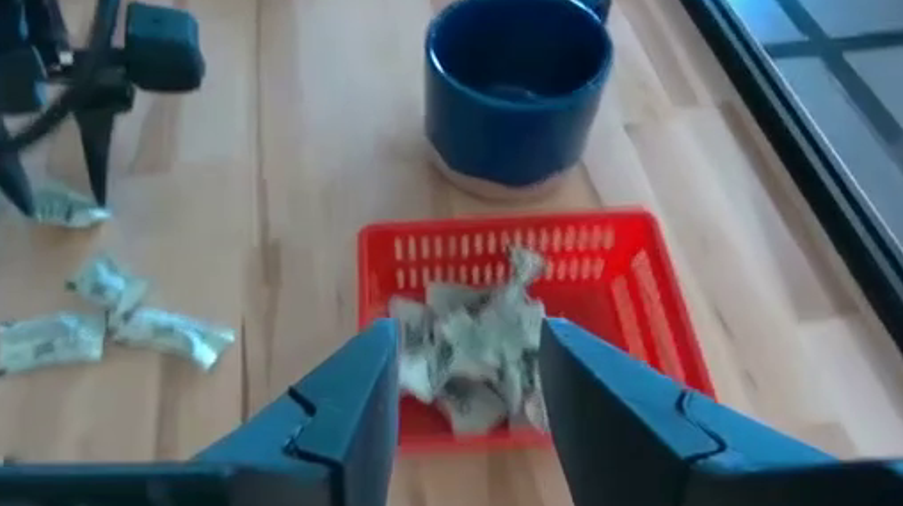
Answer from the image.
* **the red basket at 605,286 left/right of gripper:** right
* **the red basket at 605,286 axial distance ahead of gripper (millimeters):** 207
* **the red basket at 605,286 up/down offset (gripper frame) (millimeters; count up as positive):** -79
